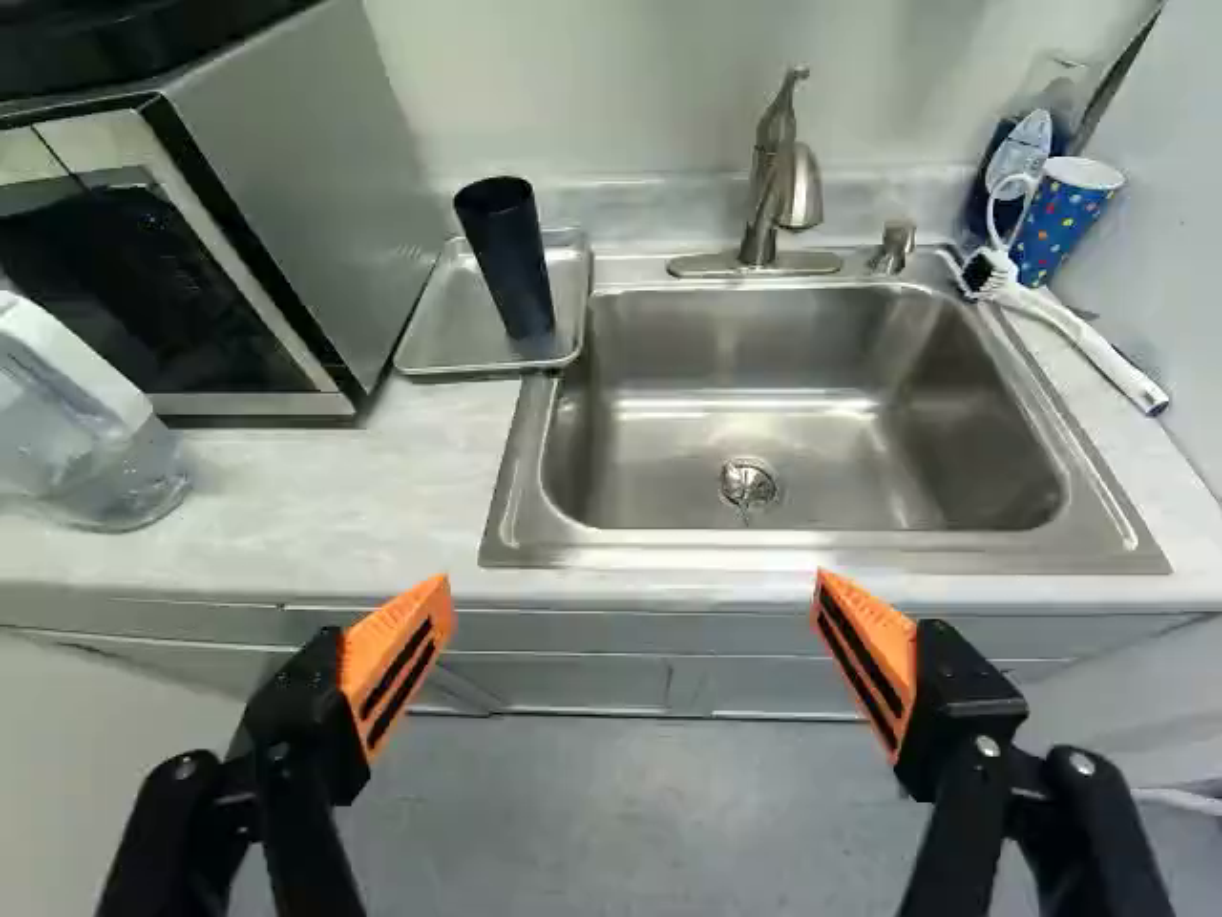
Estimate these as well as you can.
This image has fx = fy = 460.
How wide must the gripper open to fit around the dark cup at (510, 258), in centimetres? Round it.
I'd say 7 centimetres.
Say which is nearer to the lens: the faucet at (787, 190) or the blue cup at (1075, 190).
The faucet is closer to the camera.
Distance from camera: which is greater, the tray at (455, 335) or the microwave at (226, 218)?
The more distant is the tray.
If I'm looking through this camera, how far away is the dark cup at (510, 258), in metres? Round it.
Close to 0.51 metres.
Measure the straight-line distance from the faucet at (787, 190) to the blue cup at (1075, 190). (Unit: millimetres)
390 millimetres
